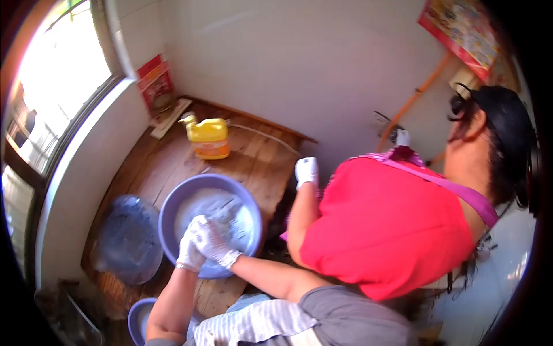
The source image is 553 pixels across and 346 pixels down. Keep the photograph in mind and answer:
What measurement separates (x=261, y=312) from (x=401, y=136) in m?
0.752

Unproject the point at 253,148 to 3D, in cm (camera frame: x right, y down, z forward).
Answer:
(-8.7, -11.6, 82.2)

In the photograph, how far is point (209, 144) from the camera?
656mm

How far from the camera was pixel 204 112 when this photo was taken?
899 mm

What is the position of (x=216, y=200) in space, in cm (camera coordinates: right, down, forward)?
(-20.3, 10.0, 62.9)

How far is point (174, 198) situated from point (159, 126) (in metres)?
0.528

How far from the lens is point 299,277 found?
0.319 meters

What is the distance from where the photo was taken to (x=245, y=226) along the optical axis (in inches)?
24.70

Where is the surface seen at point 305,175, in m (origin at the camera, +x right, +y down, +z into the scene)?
(0.098, 0.004, 0.510)

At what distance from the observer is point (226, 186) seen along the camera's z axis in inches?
24.91

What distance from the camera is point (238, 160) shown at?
79.5 centimetres

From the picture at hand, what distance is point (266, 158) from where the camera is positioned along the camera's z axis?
2.624 ft

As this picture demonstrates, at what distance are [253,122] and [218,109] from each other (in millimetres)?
219

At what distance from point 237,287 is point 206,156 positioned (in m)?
0.553

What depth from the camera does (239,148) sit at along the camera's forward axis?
821 mm

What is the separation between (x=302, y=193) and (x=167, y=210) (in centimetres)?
44.8

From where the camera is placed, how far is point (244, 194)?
603 millimetres
